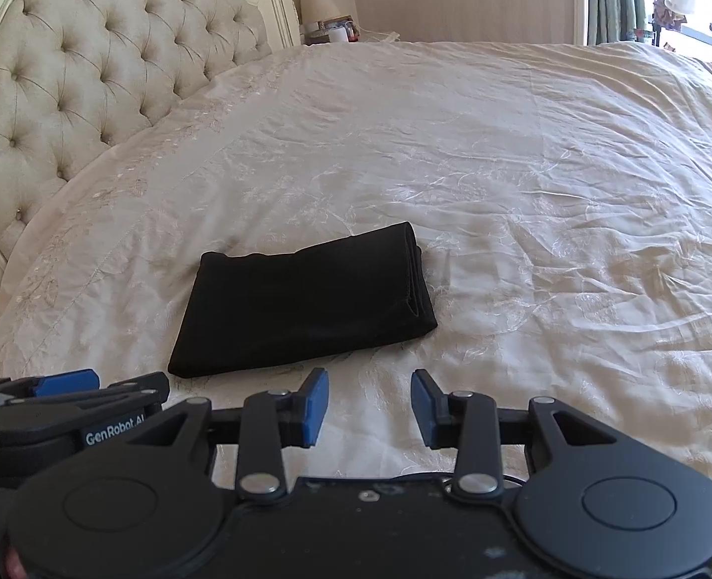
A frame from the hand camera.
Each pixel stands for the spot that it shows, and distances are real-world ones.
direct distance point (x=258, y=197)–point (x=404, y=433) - 19.0 inches
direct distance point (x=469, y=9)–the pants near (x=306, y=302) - 89.2 inches
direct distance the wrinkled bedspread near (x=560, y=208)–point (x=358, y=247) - 12.0 inches
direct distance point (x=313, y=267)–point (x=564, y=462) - 16.8 inches
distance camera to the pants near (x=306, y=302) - 16.8 inches
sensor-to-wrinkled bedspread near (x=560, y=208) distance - 18.9 inches
